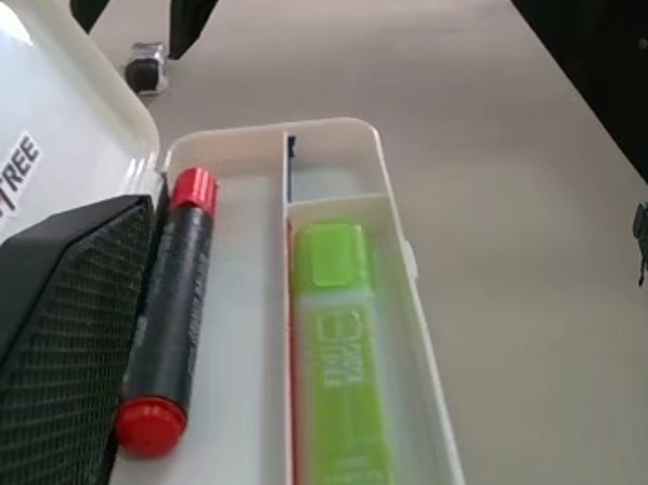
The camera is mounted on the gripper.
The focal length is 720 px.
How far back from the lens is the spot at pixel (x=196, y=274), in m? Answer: Estimated at 0.214 metres.
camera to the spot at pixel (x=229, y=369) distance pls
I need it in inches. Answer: Roughly 7.9 inches.
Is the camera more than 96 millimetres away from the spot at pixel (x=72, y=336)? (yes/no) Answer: No.
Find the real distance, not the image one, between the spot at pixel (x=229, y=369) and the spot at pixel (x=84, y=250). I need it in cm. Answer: I'd say 12.9 centimetres.
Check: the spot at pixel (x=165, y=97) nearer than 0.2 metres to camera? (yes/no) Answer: No.
